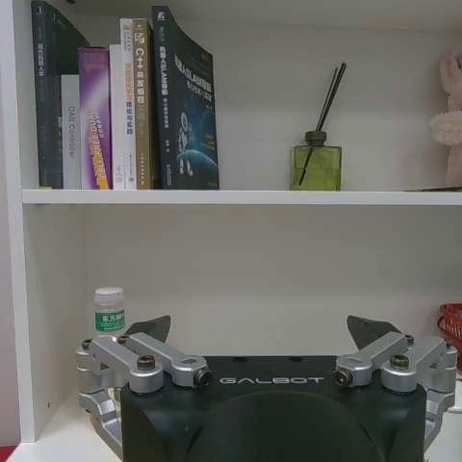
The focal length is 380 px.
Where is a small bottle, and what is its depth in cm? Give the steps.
Pixel: (109, 298)
Edge pixels: (96, 311), (123, 310)
Size in pixels = √((123 − 96)² + (311 − 310)²) = 27 px
Actual size ≈ 3.8 cm
Distance = focal length × actual size / size in pixels = 380 × 3.8 / 27 = 53.5 cm
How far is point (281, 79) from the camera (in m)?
0.730
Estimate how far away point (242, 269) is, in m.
0.762
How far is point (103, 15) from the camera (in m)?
0.684
